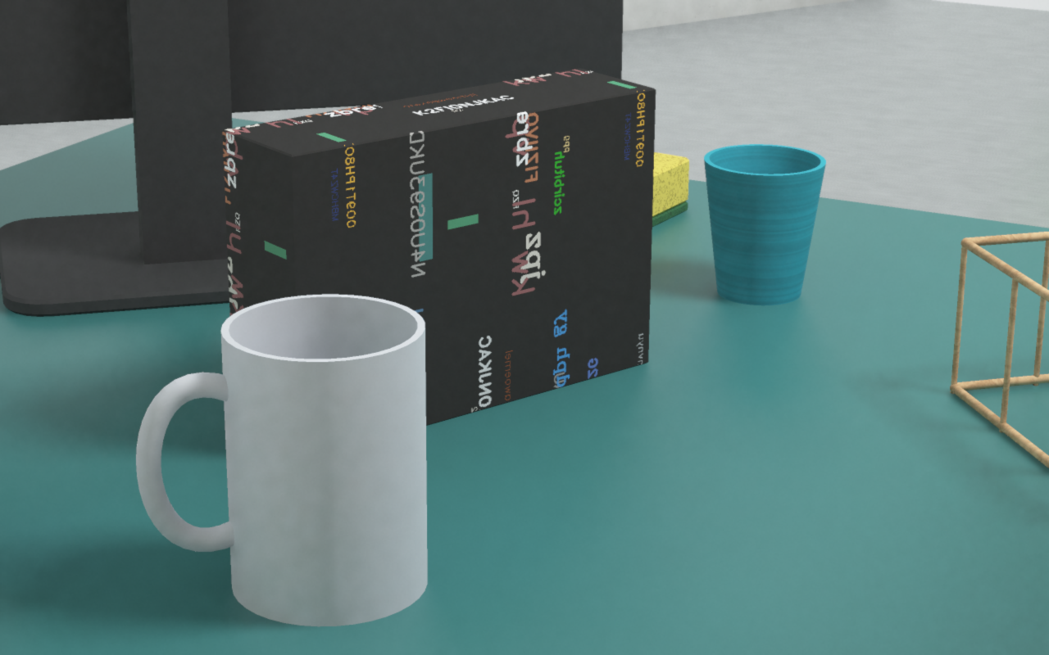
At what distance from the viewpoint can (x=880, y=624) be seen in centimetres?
86.7

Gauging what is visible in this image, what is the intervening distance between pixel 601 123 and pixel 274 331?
25.8 cm

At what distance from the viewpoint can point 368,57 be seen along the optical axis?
1.294 metres

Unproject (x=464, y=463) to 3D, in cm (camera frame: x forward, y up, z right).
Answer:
(102.0, -6.4, -2.8)

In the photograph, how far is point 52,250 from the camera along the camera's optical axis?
1.299 m

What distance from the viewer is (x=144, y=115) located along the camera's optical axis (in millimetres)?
1244

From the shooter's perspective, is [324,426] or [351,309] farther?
[351,309]

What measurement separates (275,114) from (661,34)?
3.842 feet

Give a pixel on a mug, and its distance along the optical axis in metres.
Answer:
(312, 458), 0.838 metres

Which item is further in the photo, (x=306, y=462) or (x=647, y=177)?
(x=647, y=177)

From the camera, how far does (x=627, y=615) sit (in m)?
0.873

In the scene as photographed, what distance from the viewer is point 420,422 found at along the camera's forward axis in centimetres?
86.3

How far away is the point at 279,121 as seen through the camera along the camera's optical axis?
40.49 inches

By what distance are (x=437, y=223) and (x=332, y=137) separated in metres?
0.069

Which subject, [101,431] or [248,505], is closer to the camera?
[248,505]

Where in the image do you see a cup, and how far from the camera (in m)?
[762,219], 1.216 m

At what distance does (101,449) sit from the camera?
1.033m

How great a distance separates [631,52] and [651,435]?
399.8 centimetres

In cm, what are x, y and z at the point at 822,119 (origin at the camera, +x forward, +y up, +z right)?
(439.8, 42.4, 60.6)
